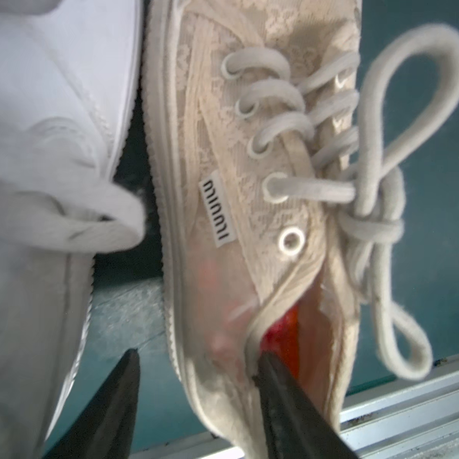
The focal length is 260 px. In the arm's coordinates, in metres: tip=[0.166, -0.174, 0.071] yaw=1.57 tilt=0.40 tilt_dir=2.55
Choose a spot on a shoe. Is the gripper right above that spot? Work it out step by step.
Shoe: at (281, 223)
Spot straight below the gripper: (201, 369)
Offset right in the picture ≈ 0.025 m
Offset up in the picture ≈ 0.051 m
Picture right, in the arm's axes = (cos(yaw), sin(yaw)) = (cos(1.57), sin(1.57)) = (0.001, 1.000)
Picture up, in the arm's axes = (-sin(yaw), cos(yaw)) = (-1.000, 0.001)
Move = offset right × picture right + offset up × picture up = 0.025 × (0.001, 1.000) + 0.051 × (-1.000, 0.001) = (-0.051, 0.025) m
Target = tip + move = (0.166, -0.174) + (-0.051, 0.025) = (0.115, -0.149) m
Length of the move = √((-0.051)² + 0.025²) = 0.057 m
Lined up (within 0.02 m)? 0.057 ≥ 0.02, so no
